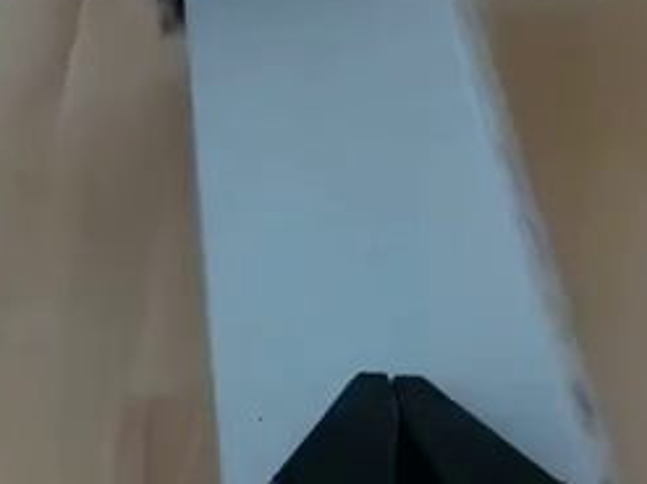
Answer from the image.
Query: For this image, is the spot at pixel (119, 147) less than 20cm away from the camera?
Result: no
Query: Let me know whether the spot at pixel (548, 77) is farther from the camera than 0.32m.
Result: no
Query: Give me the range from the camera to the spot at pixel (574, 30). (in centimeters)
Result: 22.0cm
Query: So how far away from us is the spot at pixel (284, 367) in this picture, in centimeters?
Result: 12.0cm
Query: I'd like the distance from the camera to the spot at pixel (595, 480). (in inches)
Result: 3.8in
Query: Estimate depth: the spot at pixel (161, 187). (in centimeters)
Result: 25.4cm
